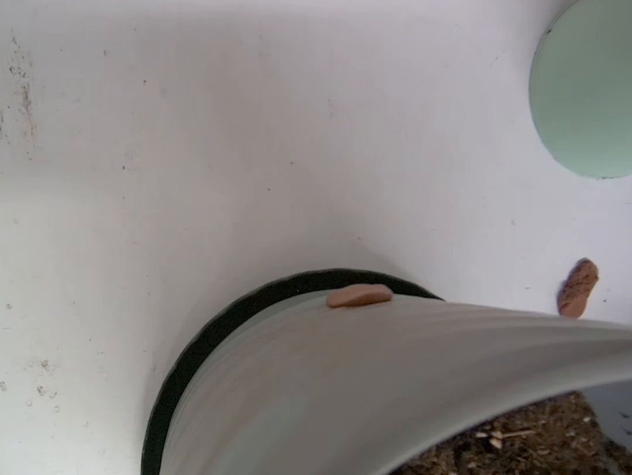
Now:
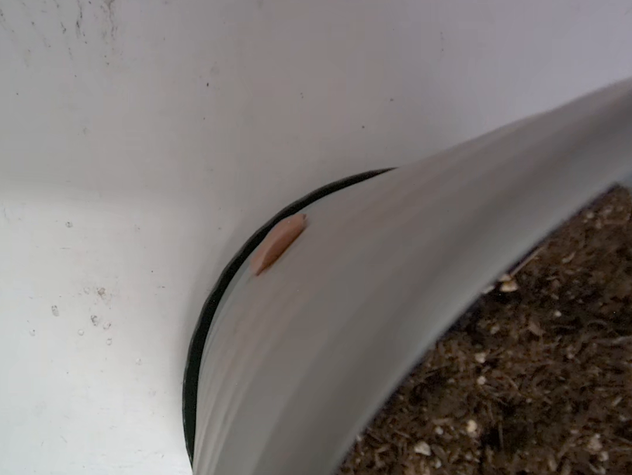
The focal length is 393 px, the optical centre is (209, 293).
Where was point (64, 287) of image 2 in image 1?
[9, 364]
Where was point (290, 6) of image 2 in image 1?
[190, 91]
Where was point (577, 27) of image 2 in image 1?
[449, 82]
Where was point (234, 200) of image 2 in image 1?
[159, 267]
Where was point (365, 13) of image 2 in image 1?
[259, 90]
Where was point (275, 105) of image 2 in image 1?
[187, 178]
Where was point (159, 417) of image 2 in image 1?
[110, 473]
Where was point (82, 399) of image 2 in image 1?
[36, 465]
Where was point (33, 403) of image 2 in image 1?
out of view
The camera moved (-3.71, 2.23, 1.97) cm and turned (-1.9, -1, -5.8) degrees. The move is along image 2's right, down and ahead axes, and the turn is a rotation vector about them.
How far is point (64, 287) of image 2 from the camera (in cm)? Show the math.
Same point in image 1: (9, 364)
Lens distortion: small
Without the rotation = (9, 364) rotated by (1.9, 1, 5.8) degrees = (13, 330)
Shift in x = 13 - 64 = -51 px
Pixels from centre = 13 - 209 = -196 px
Depth = (focal length × move right - pixels from centre × move ahead) / shift = (393 × (-3.71) - (-196) × 1.97) / (-51) = (-1458.03 - (-386.12)) / (-51) = -1071.91 / (-51) = 21.0 cm
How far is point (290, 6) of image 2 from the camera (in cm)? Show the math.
Same point in image 1: (190, 91)
Lens distortion: small, but non-square pixels can throw off triangulation
Estimated depth ≈ 20.4 cm
